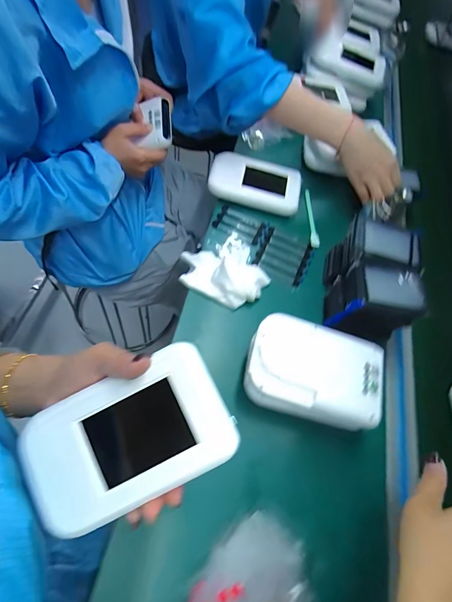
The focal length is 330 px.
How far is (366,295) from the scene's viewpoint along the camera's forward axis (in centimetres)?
39.6

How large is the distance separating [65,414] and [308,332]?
0.261m

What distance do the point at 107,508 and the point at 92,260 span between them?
528 millimetres

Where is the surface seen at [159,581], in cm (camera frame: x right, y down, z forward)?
(-8.2, 34.7, 40.8)

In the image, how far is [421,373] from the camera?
0.992 meters

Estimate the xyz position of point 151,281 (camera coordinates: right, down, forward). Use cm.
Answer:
(-17.1, -4.4, 75.6)

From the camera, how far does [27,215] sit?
1.573ft

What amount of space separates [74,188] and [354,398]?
19.30 inches

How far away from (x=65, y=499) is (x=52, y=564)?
214 millimetres

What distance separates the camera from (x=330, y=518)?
42.4 centimetres

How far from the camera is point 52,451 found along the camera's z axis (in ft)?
0.797

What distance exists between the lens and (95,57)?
1.371 ft

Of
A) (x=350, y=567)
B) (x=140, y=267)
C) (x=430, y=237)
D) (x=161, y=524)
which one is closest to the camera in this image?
(x=350, y=567)

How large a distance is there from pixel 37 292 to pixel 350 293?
3.476 feet

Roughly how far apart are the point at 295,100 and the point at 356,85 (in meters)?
0.313

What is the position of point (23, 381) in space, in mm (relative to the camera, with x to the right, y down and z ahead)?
(-178, 71, 290)

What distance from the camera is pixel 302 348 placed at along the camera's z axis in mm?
374

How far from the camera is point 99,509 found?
0.233m

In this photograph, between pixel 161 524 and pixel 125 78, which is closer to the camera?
pixel 161 524

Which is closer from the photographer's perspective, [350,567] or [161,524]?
[350,567]

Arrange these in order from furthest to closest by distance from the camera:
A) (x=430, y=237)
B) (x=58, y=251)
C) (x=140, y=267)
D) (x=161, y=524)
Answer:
(x=430, y=237) > (x=140, y=267) > (x=58, y=251) > (x=161, y=524)

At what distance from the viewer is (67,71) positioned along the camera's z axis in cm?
40.1

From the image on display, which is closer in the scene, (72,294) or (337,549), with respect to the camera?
(337,549)
